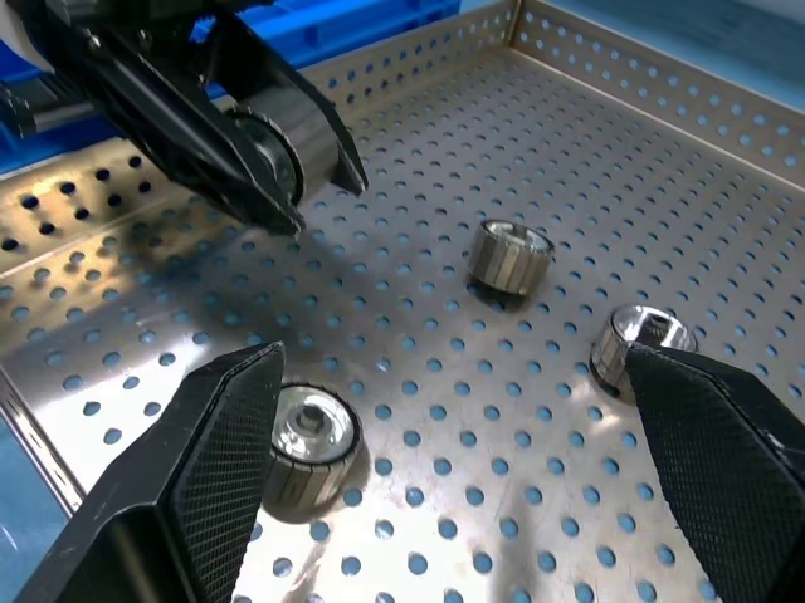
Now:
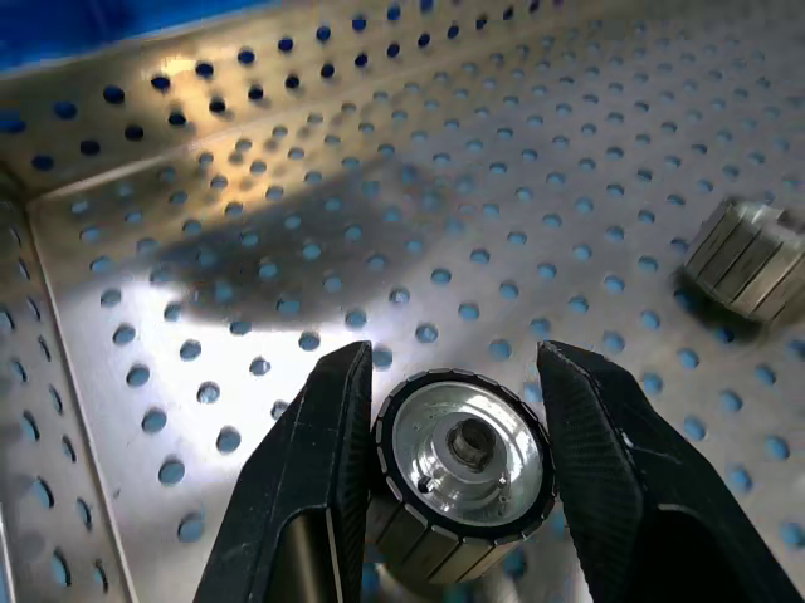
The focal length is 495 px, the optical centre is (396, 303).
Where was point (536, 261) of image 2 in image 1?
[375, 281]
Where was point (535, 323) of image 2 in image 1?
[379, 321]
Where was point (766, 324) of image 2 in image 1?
[523, 296]
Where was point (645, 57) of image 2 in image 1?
[434, 130]
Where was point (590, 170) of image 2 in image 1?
[405, 214]
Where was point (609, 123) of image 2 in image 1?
[414, 180]
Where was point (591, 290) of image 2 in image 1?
[413, 294]
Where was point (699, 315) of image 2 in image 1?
[483, 298]
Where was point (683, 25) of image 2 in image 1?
[458, 104]
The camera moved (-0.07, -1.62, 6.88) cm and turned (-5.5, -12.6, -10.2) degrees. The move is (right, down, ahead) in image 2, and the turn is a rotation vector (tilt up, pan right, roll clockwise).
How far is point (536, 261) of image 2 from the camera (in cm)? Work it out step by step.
Match in image 1: (375, 281)
Lens distortion: small
Corrected for the turn = (375, 281) rotated by (5.5, 12.6, 10.2) degrees = (493, 239)
Parallax in x = 493 − 536 = -43 px
Pixels from centre = 493 − 396 = 97 px
Depth = (focal length × move right − pixels from centre × move ahead) / parallax = (495 × (-0.07) − 97 × 6.88) / (-43) = (-34.65 − 667.36) / (-43) = -702.01 / (-43) = 16.3 cm
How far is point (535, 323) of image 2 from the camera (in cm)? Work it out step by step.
Match in image 1: (379, 321)
Lens distortion: small
Corrected for the turn = (379, 321) rotated by (5.5, 12.6, 10.2) degrees = (490, 280)
Parallax in x = 490 − 535 = -45 px
Pixels from centre = 490 − 396 = 94 px
Depth = (focal length × move right − pixels from centre × move ahead) / parallax = (495 × (-0.07) − 94 × 6.88) / (-45) = (-34.65 − 646.72) / (-45) = -681.37 / (-45) = 15.1 cm
